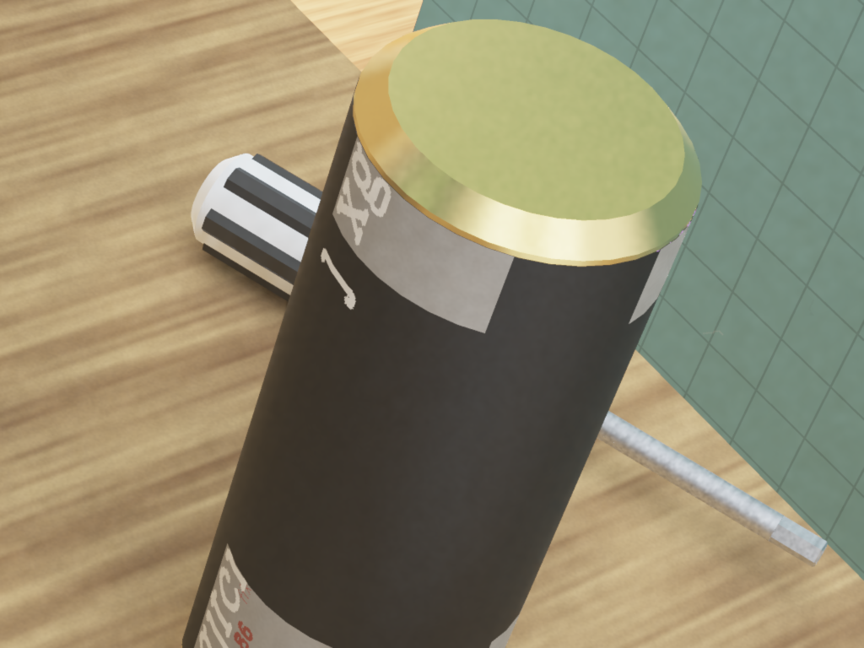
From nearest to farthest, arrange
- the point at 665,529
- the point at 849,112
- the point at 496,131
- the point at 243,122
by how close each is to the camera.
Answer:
the point at 496,131
the point at 665,529
the point at 243,122
the point at 849,112

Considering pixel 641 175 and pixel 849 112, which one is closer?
pixel 641 175

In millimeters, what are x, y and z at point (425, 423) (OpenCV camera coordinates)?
(-1, 15, 400)

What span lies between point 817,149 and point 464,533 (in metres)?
0.532

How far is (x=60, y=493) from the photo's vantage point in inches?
19.66

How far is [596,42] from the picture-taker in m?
0.994

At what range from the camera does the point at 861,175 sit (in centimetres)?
91.2

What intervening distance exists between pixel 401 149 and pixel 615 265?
0.034m

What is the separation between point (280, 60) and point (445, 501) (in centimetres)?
22.3

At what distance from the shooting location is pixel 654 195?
38.8cm

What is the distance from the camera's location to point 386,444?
40.5 cm

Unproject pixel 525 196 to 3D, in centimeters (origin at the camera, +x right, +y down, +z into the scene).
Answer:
(1.3, -1.8, 38.0)

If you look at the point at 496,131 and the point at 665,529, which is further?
the point at 665,529

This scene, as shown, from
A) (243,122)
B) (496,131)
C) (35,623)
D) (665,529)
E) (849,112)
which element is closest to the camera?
(496,131)

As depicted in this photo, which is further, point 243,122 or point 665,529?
point 243,122

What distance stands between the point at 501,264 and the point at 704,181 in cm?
60.0

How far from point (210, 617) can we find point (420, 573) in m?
0.050

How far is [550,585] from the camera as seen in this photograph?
0.515 meters

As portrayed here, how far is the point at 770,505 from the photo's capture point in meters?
0.548

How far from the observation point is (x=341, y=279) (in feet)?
1.303

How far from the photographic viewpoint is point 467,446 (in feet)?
1.321

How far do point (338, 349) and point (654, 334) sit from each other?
620 millimetres

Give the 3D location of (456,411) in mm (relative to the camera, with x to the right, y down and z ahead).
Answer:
(4, 13, 398)
